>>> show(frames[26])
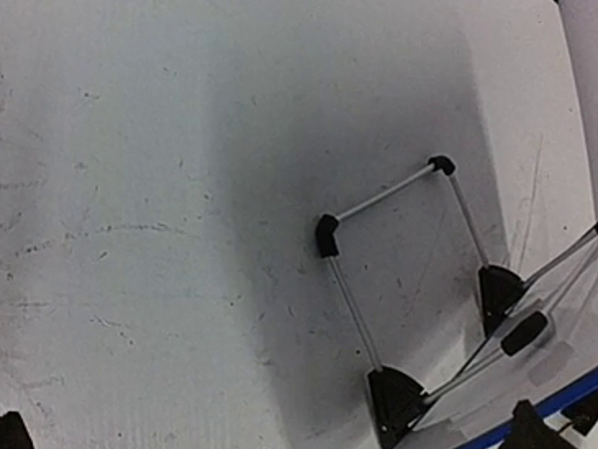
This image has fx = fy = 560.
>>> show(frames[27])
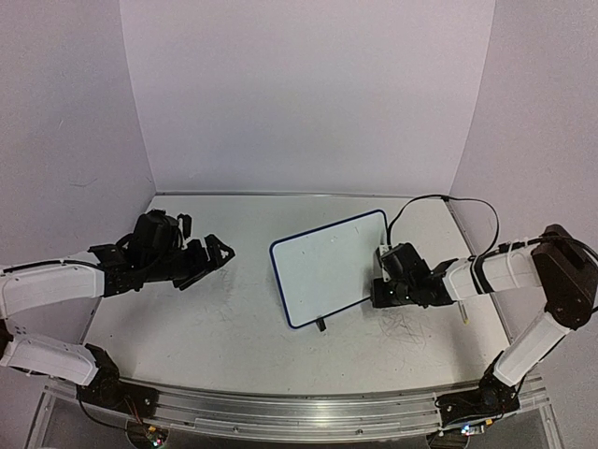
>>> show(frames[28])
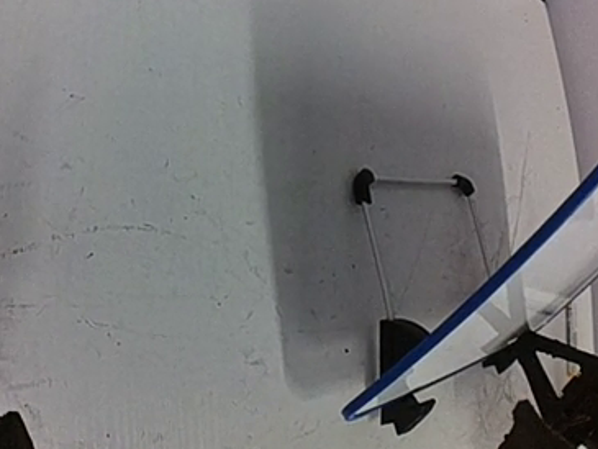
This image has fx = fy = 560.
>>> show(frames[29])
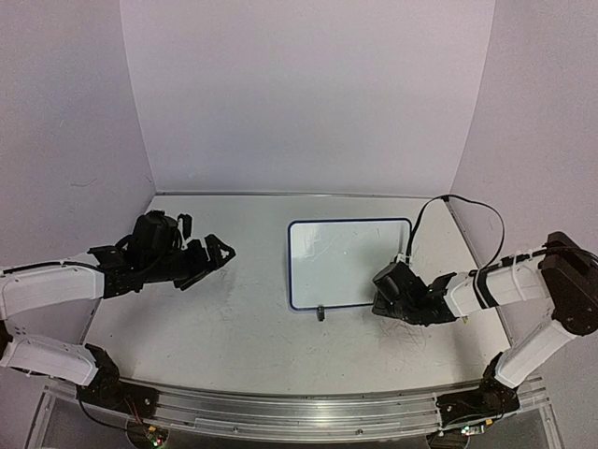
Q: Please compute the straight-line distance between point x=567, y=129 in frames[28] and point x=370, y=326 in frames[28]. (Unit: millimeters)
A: ~537 mm.
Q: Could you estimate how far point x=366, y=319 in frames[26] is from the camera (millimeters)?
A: ~351 mm.
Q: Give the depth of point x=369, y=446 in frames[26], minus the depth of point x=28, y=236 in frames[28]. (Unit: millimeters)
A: 123 mm.
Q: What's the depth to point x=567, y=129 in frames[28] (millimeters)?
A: ~729 mm.
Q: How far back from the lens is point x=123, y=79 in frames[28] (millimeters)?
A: ~259 mm.
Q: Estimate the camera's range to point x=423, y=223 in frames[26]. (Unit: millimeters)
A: ~409 mm.
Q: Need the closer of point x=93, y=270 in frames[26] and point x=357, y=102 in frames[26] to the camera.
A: Point x=93, y=270 in frames[26].
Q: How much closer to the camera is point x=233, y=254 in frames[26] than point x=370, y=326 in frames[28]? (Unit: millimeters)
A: 75 mm.
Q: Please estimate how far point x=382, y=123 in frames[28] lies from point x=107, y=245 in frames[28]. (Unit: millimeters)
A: ~235 mm.
